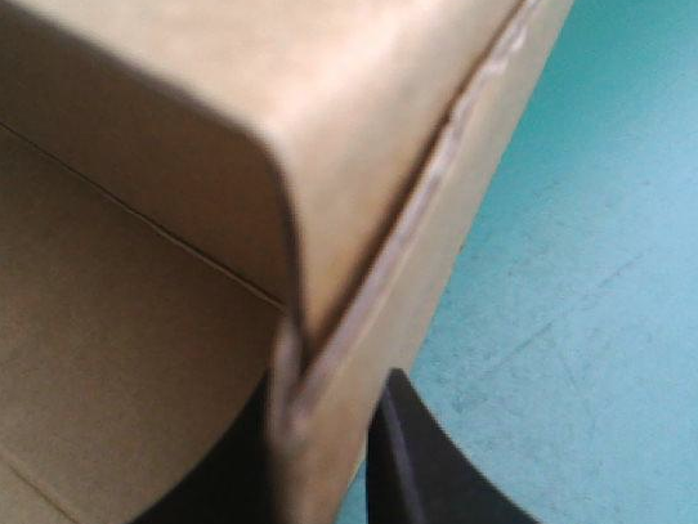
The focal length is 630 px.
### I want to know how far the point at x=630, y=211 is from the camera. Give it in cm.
28.0

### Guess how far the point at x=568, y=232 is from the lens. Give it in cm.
27.3

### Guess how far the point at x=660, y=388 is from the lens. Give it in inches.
9.5

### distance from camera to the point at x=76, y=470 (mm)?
195

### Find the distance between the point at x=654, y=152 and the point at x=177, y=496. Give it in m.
0.283

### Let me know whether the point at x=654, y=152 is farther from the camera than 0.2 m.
yep

